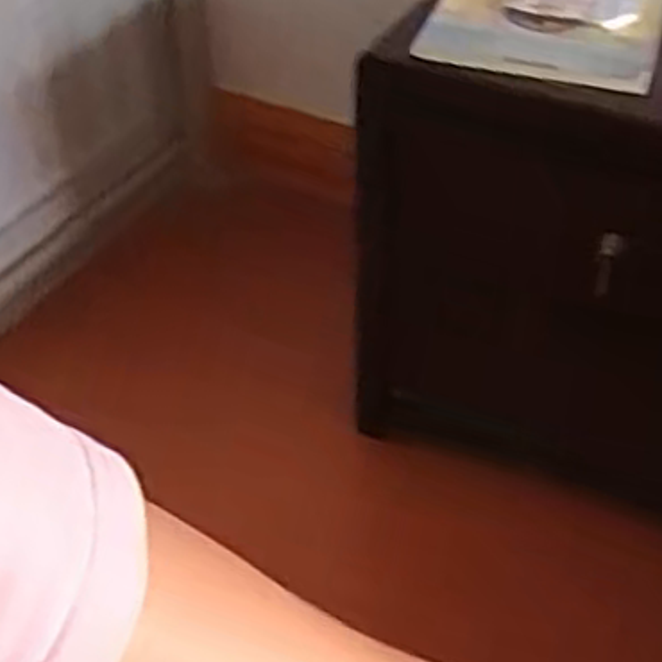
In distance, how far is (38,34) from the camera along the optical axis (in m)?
1.273

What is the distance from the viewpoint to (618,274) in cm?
103.8

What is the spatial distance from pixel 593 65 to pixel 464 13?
14.3 cm

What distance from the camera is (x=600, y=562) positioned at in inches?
48.82

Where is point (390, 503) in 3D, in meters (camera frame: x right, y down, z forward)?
(0.070, 0.199, 1.336)

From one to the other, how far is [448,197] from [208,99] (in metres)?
0.648

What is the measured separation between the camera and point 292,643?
0.363m

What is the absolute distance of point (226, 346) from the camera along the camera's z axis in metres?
1.481

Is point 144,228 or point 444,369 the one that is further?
point 144,228

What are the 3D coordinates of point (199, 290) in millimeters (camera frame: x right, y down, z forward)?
(-166, -52, 1503)

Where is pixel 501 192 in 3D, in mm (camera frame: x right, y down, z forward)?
(156, -127, 1043)

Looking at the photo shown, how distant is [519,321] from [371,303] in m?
0.172

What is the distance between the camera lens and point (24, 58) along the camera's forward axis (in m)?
1.269

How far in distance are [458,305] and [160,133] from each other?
595mm

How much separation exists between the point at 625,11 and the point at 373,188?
0.951ft

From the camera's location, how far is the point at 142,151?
154.2 centimetres

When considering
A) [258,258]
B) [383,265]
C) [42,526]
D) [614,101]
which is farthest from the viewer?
[258,258]

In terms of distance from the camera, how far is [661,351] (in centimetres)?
108.3

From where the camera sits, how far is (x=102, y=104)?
1488mm

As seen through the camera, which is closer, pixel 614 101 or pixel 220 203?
pixel 614 101

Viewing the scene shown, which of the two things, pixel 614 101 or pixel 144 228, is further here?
pixel 144 228

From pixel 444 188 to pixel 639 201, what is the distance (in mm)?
187

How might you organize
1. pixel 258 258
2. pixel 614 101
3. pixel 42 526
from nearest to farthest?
pixel 42 526 < pixel 614 101 < pixel 258 258
